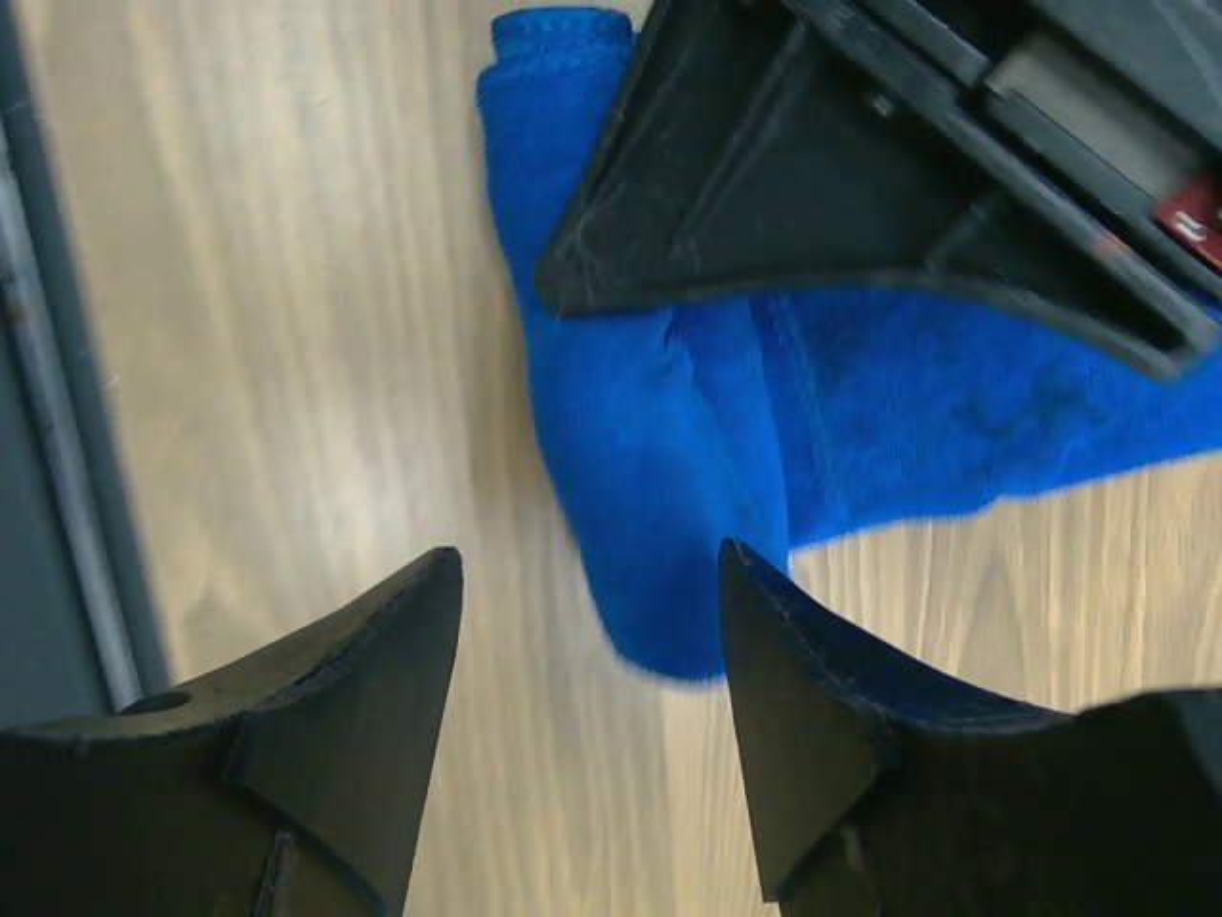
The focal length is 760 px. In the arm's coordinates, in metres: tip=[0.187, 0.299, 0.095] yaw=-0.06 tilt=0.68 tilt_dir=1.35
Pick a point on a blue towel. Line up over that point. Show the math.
Blue towel: at (778, 421)
Where the gripper would land: (579, 527)
Gap right in the picture ≈ 0.057 m
Gap up in the picture ≈ 0.017 m
Picture right, in the arm's axes = (cos(yaw), sin(yaw)) = (cos(-0.06), sin(-0.06)) = (0.998, -0.060)
Picture up, in the arm's axes = (-sin(yaw), cos(yaw)) = (0.060, 0.998)
Move = gap right × picture right + gap up × picture up = 0.057 × (0.998, -0.060) + 0.017 × (0.060, 0.998) = (0.058, 0.014) m
Target = tip + move = (0.187, 0.299) + (0.058, 0.014) = (0.245, 0.313) m
Distance to move = √(0.058² + 0.014²) = 0.060 m
Lined up already (within 0.02 m)? 0.060 ≥ 0.02, so no
